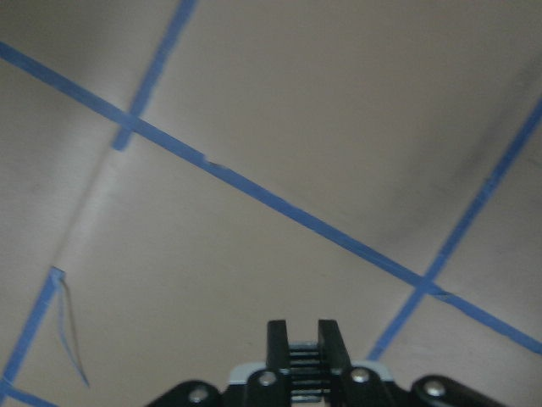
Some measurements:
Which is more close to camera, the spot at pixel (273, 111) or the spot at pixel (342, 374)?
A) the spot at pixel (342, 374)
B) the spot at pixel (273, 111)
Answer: A
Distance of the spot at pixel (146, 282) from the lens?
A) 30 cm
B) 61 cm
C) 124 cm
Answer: A
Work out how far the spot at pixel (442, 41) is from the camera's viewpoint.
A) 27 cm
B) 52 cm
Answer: A
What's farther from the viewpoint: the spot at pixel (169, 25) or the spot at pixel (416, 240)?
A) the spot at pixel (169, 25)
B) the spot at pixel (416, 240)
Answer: B
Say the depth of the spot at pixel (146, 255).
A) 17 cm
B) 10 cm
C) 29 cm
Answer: C
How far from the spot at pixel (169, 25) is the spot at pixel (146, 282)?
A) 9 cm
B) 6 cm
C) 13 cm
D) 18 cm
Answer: D
